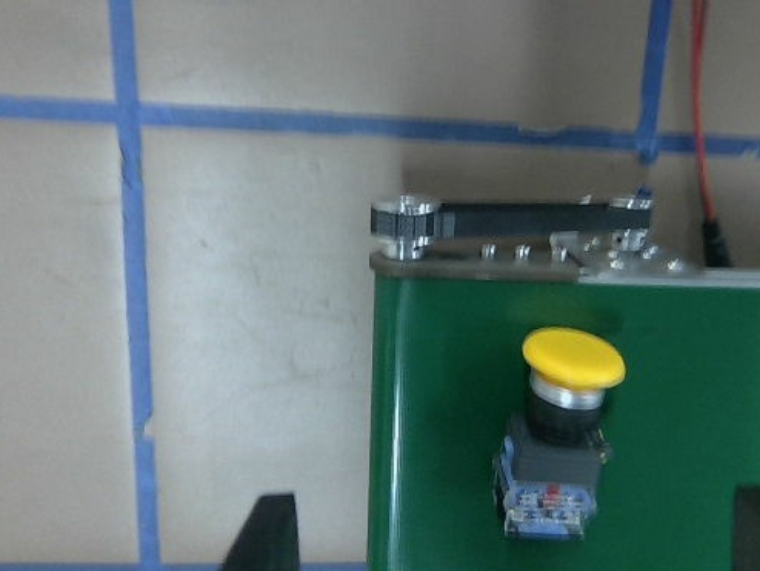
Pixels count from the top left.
jaw tip to the yellow button at (574, 360) distance: 115mm
